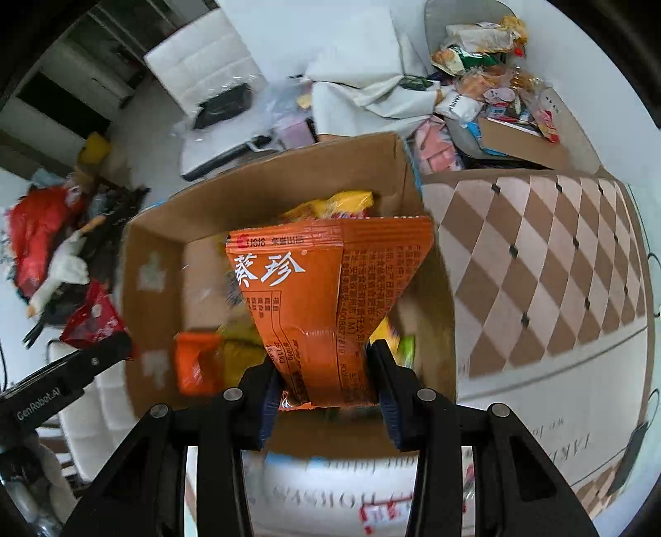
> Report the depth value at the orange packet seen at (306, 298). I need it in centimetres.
7.7 cm.
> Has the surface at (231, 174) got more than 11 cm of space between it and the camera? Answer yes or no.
Yes.
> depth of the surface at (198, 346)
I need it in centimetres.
30.2 cm.
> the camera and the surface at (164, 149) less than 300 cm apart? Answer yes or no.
Yes.
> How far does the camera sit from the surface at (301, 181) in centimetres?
25.9 cm.
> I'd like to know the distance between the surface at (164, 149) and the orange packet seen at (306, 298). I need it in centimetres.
244.8 cm.
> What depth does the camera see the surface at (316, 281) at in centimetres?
7.4 cm.
